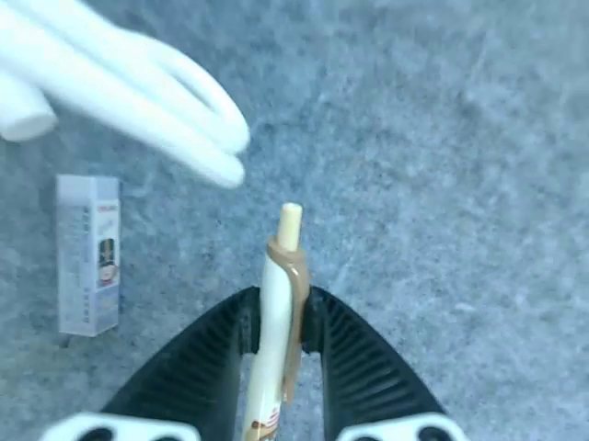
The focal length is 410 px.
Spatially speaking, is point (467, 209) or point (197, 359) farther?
point (467, 209)

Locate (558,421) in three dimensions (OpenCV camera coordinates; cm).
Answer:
(10.1, 8.0, 16.5)

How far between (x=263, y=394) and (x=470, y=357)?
86 millimetres

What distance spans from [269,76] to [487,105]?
81mm

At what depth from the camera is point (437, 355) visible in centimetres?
16.5

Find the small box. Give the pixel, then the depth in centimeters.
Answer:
[88,253], 15.3 centimeters

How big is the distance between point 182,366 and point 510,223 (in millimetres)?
127

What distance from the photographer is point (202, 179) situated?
0.16 m

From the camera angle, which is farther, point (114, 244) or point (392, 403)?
point (114, 244)

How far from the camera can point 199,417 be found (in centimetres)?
7.9

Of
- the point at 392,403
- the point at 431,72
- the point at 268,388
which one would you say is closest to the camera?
the point at 392,403

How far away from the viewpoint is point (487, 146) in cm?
15.4

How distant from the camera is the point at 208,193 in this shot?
0.16 metres

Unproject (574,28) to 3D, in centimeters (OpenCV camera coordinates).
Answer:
(9.6, -6.8, 14.6)

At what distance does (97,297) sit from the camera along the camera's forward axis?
0.16m

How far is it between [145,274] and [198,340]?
7.8cm

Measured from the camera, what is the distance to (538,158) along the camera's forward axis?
0.502 ft

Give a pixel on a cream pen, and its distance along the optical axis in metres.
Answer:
(271, 348), 0.124 metres

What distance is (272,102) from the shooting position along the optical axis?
0.16 metres
